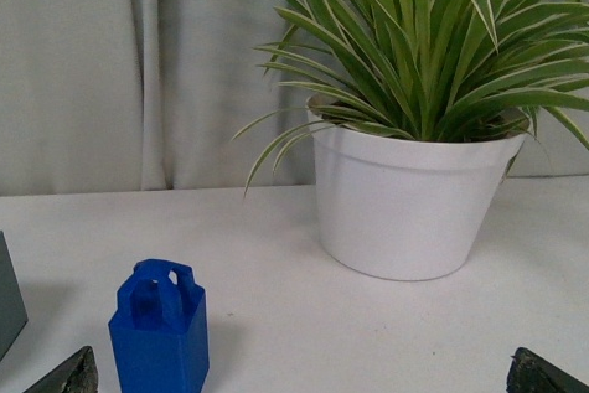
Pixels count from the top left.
the white pot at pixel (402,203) left-right offset from the jaws (meters):
0.111 right
the spiky green plant from fingertips, gripper axes (meters):
0.118 right, 0.020 up, 0.309 forward
